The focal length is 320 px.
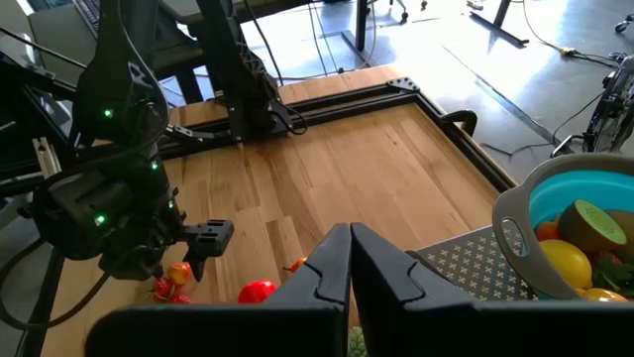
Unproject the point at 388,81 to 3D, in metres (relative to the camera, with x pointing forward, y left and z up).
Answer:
(0.789, -0.160, 0.236)

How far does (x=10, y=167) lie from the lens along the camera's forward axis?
2.005 ft

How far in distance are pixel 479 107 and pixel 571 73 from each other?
3.090 feet

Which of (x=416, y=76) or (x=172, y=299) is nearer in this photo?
(x=172, y=299)

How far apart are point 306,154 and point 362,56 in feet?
7.491

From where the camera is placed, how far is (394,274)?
0.225 ft

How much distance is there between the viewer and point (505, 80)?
2.423 metres

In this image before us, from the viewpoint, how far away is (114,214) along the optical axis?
0.314 meters

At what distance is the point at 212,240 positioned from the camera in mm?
397

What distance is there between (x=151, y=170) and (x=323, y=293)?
342 mm

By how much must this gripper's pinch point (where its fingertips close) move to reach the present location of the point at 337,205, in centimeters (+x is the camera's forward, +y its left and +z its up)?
(44.7, -1.3, -3.0)

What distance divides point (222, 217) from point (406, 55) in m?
2.607

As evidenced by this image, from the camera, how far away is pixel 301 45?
2882 mm

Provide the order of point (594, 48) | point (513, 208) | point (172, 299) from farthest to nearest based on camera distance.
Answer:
point (594, 48), point (172, 299), point (513, 208)

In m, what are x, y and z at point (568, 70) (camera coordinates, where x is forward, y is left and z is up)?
(2.486, -1.915, 0.837)

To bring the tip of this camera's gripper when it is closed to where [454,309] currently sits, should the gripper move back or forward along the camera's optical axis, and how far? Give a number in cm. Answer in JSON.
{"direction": "back", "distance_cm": 6.8}

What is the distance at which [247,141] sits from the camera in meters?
0.679

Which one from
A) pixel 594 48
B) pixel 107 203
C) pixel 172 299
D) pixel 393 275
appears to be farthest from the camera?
pixel 594 48

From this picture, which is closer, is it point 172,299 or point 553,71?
point 172,299

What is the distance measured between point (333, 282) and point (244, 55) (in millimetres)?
557

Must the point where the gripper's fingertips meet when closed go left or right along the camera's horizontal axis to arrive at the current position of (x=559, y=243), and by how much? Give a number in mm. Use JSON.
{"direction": "right", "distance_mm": 205}

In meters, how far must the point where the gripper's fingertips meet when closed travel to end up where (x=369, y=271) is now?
0.031

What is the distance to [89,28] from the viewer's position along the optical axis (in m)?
0.924

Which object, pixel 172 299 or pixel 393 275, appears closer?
pixel 393 275

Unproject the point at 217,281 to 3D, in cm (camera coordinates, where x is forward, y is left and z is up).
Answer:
(46.7, 15.6, -15.1)

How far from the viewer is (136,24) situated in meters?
0.315

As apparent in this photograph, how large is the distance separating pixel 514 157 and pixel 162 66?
1850 mm
